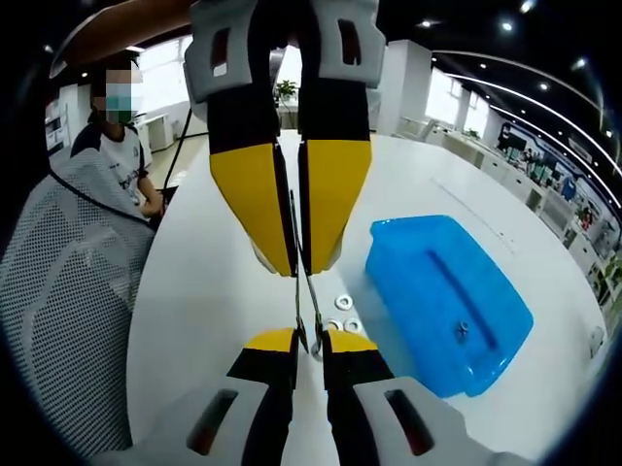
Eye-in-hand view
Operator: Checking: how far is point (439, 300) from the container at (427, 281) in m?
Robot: Approx. 0.03 m.
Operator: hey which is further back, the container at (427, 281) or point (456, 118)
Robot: Point (456, 118).
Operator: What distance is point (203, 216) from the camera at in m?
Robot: Approx. 0.26 m.
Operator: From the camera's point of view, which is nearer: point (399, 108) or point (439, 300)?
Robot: Point (439, 300).
